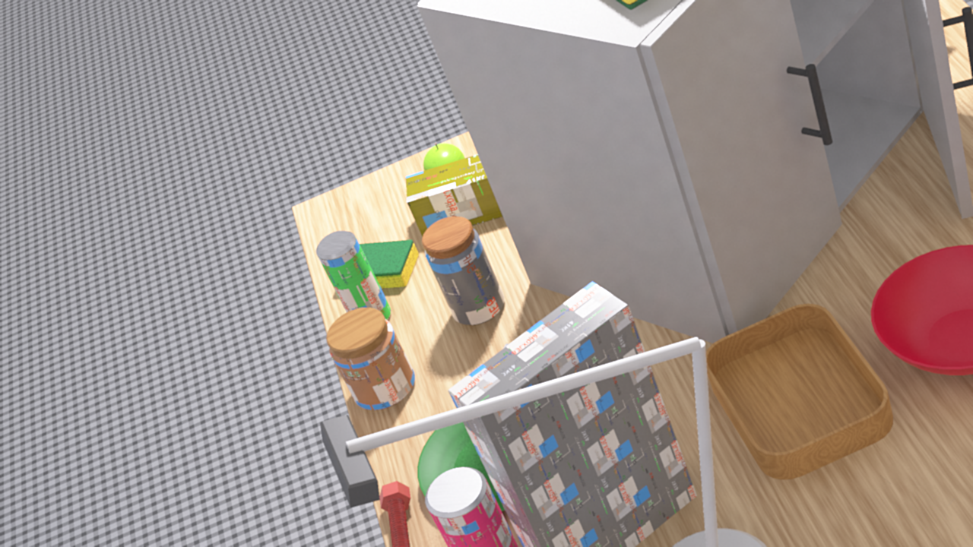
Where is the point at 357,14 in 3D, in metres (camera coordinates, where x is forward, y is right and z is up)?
(4.155, -0.333, 0.671)

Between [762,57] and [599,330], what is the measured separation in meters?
0.40

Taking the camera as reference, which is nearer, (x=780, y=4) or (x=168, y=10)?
(x=780, y=4)

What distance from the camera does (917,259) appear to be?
1768 mm

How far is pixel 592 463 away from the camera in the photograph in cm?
157.0

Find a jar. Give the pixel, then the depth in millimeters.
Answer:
(370, 358), 1881 millimeters

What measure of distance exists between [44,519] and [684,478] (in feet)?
5.86

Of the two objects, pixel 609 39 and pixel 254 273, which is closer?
pixel 609 39

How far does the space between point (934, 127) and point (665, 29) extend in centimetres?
51.1

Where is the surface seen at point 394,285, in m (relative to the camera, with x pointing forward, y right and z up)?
(2.101, -0.121, -0.015)

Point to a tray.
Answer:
(798, 391)

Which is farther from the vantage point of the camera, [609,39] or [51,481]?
[51,481]

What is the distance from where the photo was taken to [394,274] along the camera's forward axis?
208.6cm

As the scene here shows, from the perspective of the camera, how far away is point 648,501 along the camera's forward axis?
1.64 meters

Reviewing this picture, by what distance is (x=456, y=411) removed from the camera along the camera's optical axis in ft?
4.43

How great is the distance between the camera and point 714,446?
5.666ft

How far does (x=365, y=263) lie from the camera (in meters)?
2.00

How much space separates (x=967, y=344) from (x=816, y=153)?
0.919 feet

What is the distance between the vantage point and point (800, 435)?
5.565 ft
